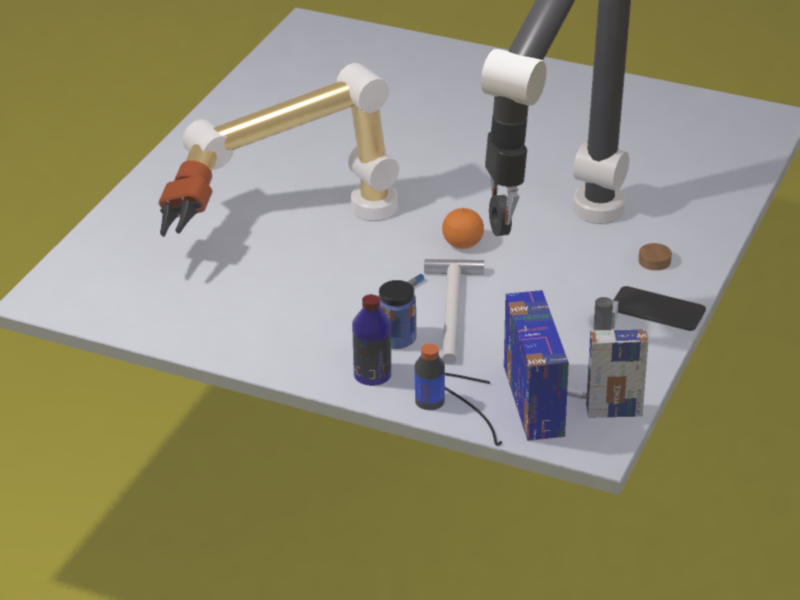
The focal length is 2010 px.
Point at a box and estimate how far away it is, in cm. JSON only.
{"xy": [535, 365], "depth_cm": 322.2}
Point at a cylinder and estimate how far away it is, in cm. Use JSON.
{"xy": [603, 314], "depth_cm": 349.8}
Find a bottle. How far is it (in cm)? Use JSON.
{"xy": [429, 378], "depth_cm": 334.0}
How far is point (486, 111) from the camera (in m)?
4.173
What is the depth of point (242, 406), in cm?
452.3
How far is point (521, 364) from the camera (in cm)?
329.5
